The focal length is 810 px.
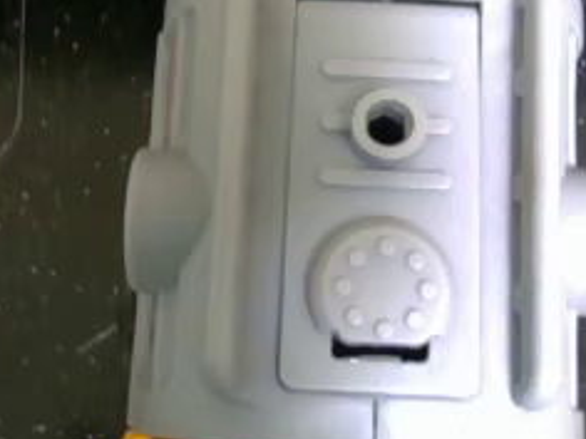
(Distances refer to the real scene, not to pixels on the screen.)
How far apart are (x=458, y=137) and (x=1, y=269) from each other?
0.089 m

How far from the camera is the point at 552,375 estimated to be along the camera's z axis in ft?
0.256

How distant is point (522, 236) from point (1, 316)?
0.306 ft

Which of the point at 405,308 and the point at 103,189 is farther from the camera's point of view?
the point at 103,189

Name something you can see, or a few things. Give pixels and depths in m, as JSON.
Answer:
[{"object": "grey barrel-shaped robot toy", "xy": [351, 192], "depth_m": 0.083}]

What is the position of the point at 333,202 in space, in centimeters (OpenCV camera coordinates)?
(0.4, -0.2, 8.3)

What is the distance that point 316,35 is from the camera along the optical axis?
84 millimetres

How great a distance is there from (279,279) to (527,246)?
0.025m

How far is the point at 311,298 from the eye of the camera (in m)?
0.080

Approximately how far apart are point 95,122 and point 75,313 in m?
0.035

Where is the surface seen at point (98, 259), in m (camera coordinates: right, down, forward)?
(-0.034, 0.007, 0.140)

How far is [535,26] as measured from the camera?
3.29 inches

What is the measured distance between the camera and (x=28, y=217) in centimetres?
14.1

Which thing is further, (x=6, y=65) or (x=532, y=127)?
(x=6, y=65)

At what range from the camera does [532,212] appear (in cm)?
8.0

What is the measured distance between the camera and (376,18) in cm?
8.5

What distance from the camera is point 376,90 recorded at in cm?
8.3
